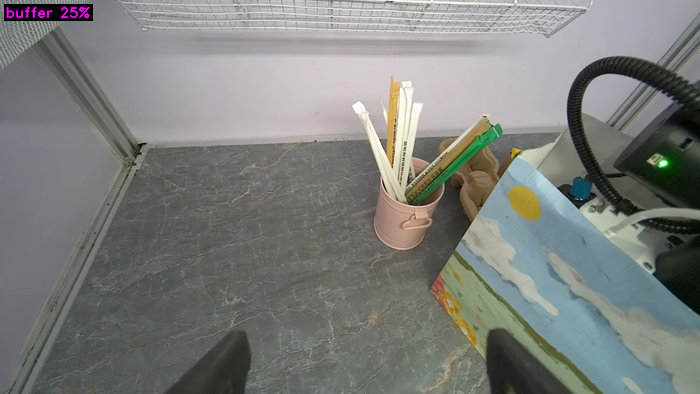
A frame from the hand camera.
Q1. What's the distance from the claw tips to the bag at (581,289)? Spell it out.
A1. twenty-four centimetres

